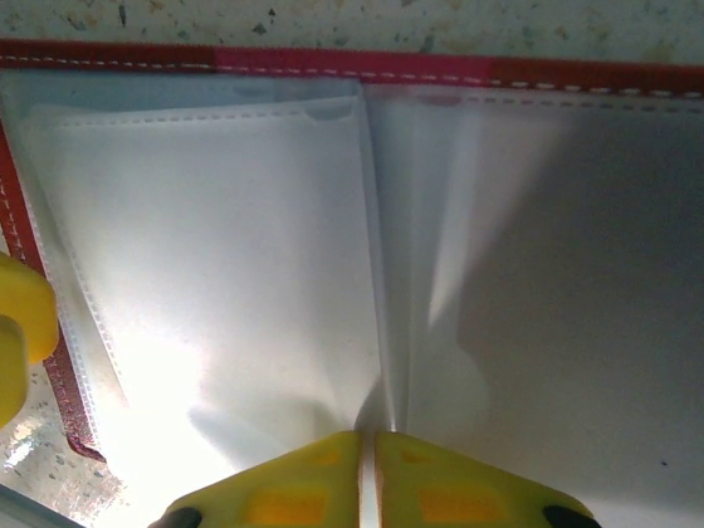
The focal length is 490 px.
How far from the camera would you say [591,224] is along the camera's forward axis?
0.062 m

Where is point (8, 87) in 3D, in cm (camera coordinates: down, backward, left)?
(-3.3, -9.4, 6.5)

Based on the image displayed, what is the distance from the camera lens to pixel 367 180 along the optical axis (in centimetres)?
7.2

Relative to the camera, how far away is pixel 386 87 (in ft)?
0.222

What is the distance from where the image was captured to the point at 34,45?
3.54 inches

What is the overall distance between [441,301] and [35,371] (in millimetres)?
125

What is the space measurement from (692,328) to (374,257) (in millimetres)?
44

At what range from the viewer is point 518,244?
6.7cm

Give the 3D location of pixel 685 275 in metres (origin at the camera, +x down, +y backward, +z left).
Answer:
(0.001, -0.060, -0.042)

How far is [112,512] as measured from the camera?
15.8 centimetres

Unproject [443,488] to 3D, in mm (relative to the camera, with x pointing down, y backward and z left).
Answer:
(32, -69, -13)

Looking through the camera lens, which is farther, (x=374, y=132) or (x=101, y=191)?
(x=101, y=191)

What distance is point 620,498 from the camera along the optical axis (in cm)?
7.8

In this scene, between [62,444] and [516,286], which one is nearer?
[516,286]

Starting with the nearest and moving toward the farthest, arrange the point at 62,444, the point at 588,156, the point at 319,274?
the point at 588,156 → the point at 319,274 → the point at 62,444

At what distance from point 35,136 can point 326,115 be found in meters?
0.062

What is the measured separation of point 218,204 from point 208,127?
0.041 ft

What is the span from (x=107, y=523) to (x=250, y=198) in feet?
0.474

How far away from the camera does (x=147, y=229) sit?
0.092m

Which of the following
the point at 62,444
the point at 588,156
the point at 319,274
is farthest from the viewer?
the point at 62,444

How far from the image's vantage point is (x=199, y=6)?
7.7 centimetres

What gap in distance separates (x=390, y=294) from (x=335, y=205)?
0.64 inches
